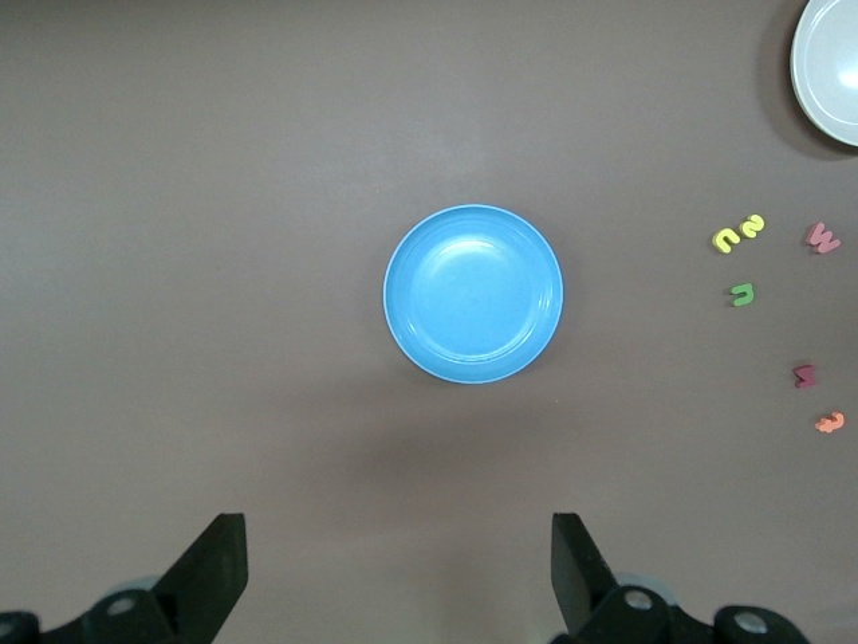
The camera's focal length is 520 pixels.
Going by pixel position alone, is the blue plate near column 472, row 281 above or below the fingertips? above
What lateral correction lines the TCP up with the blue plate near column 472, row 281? 5.4 cm right
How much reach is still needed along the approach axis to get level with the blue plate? 43.1 cm
